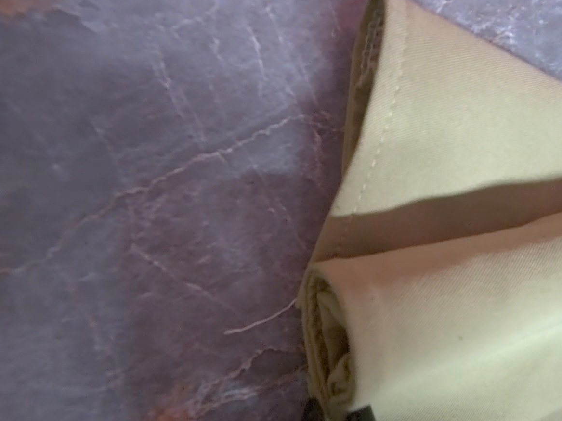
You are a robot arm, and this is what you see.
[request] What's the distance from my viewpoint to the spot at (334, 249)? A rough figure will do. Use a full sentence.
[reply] The camera is separated from the spot at (334, 249) by 4 in.
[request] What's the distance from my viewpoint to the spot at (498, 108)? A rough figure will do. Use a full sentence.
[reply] The camera is separated from the spot at (498, 108) by 3 in.
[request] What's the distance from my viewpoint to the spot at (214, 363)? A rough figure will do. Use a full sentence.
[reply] The camera is separated from the spot at (214, 363) by 4 in.
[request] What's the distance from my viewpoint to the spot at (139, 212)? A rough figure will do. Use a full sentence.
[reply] The camera is separated from the spot at (139, 212) by 3 in.
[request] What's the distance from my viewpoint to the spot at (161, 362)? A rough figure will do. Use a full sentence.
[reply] The camera is separated from the spot at (161, 362) by 3 in.
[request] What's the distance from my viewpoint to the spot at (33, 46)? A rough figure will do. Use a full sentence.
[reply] The camera is separated from the spot at (33, 46) by 3 in.
